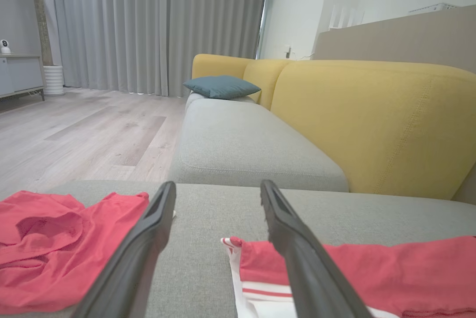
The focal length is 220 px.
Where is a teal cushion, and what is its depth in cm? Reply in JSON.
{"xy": [221, 85], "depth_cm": 165.1}
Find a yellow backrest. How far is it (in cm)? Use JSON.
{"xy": [376, 119], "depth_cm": 63.3}
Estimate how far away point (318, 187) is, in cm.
64.5
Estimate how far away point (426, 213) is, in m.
0.430
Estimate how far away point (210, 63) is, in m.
2.658
